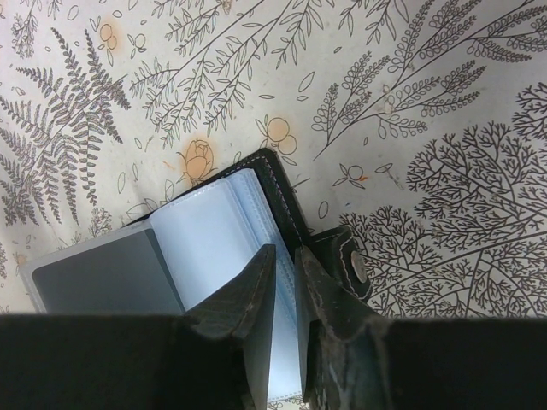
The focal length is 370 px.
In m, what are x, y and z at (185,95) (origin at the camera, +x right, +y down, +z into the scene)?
(-0.040, -0.050, 0.171)

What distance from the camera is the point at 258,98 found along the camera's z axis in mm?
154

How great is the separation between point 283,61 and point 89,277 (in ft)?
0.496

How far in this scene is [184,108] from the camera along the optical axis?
0.173 metres

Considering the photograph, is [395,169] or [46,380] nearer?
[46,380]

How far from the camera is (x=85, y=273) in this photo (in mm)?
202

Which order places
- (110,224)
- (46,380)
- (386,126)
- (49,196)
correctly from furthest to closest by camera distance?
(49,196) > (110,224) > (386,126) > (46,380)

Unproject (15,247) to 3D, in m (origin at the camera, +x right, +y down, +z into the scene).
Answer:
(-0.185, 0.030, 0.269)

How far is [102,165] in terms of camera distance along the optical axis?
0.207 meters

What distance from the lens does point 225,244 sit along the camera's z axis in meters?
0.163

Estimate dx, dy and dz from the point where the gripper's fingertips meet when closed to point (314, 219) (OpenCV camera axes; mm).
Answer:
(12, -14, 2)

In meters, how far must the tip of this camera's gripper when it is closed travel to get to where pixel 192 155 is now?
0.066

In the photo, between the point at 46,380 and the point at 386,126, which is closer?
the point at 46,380

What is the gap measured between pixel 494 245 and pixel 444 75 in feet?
0.193

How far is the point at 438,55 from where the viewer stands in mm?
119

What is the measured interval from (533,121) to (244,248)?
114mm

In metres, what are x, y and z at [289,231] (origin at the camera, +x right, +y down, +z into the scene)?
(0.007, 0.011, 0.153)

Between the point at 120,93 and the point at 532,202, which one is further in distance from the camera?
the point at 120,93

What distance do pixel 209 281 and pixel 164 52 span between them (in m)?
0.108

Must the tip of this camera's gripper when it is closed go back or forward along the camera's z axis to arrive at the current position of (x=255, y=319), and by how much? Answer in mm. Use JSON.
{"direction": "back", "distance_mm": 71}

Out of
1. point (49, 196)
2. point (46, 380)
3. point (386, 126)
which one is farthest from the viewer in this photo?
point (49, 196)

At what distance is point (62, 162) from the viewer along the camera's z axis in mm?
224

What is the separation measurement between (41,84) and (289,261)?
18.4cm

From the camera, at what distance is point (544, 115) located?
0.108 meters

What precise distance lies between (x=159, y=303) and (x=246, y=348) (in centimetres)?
13.5

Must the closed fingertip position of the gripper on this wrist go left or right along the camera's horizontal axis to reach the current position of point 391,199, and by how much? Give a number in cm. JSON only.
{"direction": "right", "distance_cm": 3.9}

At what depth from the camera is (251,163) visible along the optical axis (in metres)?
0.157
